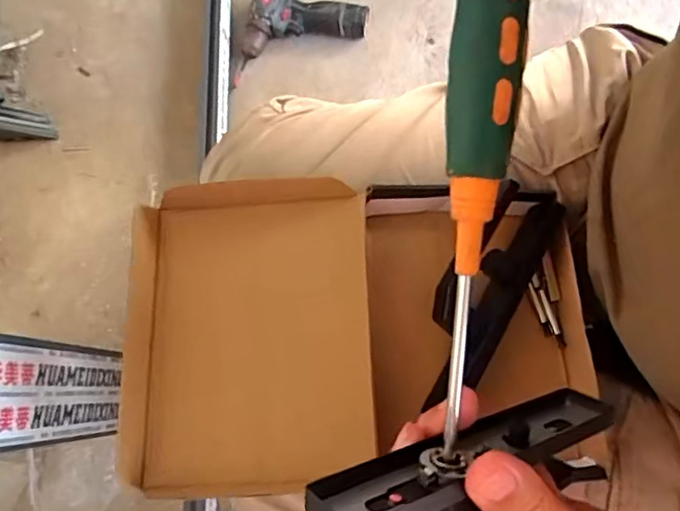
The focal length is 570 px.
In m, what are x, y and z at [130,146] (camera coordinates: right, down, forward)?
(-0.365, -0.190, 1.011)

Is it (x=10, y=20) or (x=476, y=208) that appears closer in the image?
(x=476, y=208)

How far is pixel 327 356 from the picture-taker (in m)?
0.383

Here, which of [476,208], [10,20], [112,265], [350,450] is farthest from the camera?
[10,20]

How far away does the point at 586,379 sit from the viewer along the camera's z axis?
15.42 inches

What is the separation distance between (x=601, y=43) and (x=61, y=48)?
3.150ft

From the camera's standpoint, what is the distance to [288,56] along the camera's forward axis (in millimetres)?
1023

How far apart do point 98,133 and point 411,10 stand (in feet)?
1.967

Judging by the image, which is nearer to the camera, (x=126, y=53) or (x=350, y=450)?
(x=350, y=450)

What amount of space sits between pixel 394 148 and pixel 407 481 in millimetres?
262

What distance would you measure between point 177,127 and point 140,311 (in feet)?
2.342

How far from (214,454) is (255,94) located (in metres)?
0.775

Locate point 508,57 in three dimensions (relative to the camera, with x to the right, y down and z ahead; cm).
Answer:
(6.2, -7.3, 21.0)

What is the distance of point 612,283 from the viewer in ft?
1.282

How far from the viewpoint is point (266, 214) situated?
1.302 feet

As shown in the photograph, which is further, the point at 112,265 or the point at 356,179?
the point at 112,265

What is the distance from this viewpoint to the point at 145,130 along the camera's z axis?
1015 millimetres

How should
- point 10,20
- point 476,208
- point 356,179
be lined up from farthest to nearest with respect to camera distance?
point 10,20 > point 356,179 > point 476,208

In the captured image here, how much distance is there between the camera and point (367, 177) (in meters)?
0.428

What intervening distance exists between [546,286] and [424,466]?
0.743 ft

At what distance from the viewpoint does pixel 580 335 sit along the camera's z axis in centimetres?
40.3

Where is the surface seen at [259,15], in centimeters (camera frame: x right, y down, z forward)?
(-13.9, -41.2, 98.9)

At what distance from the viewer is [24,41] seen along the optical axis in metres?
1.066
